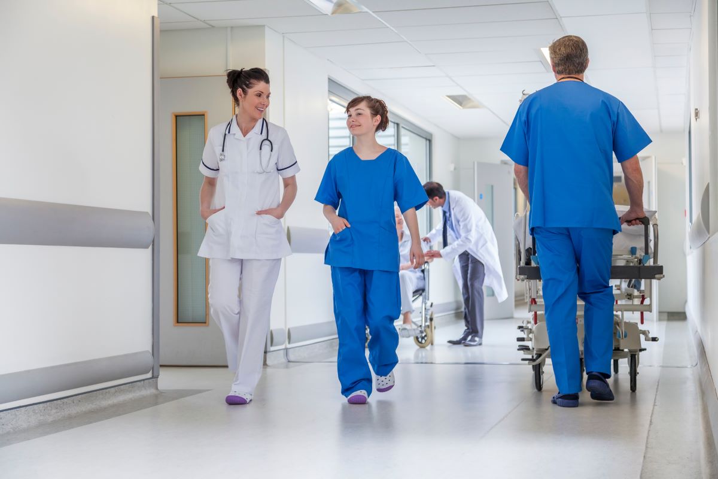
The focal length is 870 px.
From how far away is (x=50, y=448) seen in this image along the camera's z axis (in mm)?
3041

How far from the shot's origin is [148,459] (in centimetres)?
281

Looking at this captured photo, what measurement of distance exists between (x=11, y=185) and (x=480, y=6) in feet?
11.1

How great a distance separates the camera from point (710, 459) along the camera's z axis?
2711 millimetres

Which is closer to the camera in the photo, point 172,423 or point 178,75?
point 172,423

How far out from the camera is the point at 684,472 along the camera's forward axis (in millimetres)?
2541

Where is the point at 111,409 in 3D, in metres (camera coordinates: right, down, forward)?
(-1.12, 0.77, 3.94)

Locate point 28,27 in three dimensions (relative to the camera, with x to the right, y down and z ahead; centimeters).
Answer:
(-135, -87, 358)

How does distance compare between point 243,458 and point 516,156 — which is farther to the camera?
point 516,156

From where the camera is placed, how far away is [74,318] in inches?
152

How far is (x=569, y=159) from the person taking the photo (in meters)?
3.66

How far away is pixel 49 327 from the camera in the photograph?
3.69 meters

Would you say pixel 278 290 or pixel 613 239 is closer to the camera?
pixel 613 239

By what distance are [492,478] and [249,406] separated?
1.67 metres

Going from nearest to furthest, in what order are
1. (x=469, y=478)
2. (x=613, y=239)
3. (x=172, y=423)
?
(x=469, y=478), (x=172, y=423), (x=613, y=239)

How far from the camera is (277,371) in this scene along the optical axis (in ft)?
17.8

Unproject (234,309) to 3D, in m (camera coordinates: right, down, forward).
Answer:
(-0.57, 0.32, 4.00)

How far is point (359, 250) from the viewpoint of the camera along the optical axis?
12.9 feet

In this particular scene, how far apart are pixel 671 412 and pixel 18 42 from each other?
3056 millimetres

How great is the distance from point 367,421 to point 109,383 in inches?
55.1

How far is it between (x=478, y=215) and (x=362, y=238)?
362 cm

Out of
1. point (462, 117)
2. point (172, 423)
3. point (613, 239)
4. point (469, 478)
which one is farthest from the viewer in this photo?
point (462, 117)

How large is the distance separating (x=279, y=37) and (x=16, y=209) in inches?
128
